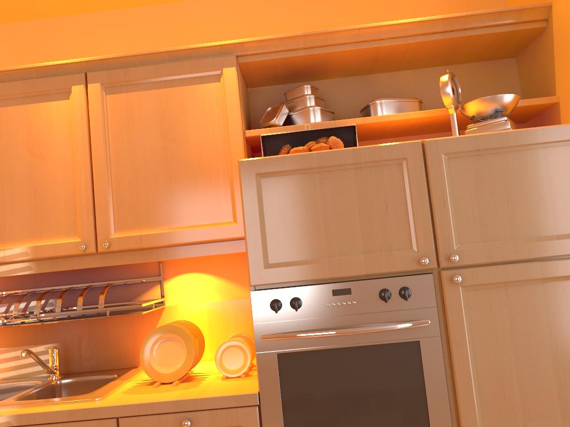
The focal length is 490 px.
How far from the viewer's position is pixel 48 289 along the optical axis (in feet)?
7.03

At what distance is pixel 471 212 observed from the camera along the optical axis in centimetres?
156

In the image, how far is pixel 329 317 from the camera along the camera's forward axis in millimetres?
1544

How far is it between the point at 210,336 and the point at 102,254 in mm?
589

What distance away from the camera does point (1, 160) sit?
193 cm

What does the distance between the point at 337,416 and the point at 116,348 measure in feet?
3.63

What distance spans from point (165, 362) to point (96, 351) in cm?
54

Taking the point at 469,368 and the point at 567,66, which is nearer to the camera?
the point at 469,368

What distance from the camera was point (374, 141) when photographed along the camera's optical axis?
219cm

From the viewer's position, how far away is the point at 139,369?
2047 mm

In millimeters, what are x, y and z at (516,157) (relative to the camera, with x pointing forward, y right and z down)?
(1565, 735, -179)

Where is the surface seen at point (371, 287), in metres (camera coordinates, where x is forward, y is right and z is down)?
(1.55, 0.27, 0.23)

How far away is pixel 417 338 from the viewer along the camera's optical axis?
1.52 metres

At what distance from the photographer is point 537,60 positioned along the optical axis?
200cm

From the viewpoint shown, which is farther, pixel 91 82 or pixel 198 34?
pixel 198 34

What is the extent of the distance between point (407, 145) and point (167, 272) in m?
1.20

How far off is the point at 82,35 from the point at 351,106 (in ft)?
4.25

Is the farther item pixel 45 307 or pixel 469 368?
pixel 45 307

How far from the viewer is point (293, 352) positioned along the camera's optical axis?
1544mm

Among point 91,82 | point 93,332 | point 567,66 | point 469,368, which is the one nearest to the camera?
point 469,368

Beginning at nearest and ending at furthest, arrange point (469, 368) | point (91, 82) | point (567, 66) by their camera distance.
point (469, 368), point (567, 66), point (91, 82)

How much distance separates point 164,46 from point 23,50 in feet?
2.20

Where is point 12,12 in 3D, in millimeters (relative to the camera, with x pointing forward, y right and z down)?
(2250, -1242, -917)
